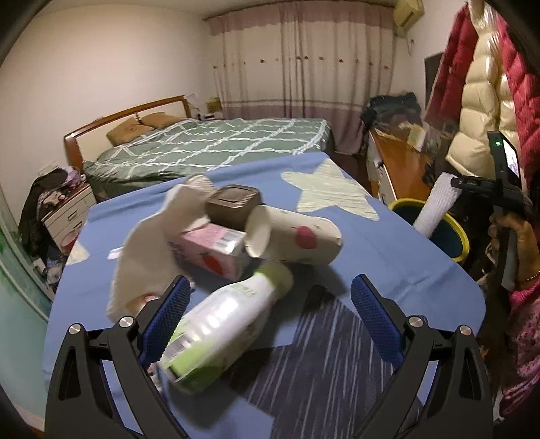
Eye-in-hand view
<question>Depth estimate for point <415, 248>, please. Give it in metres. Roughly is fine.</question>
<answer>0.26</answer>
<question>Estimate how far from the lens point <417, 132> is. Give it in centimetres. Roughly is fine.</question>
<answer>127</answer>
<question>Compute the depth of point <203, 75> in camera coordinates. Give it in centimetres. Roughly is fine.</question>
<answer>275</answer>
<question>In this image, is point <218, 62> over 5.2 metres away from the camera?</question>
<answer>no</answer>
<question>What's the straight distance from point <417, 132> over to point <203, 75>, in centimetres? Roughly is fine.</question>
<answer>328</answer>
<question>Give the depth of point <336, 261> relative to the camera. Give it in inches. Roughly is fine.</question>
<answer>10</answer>
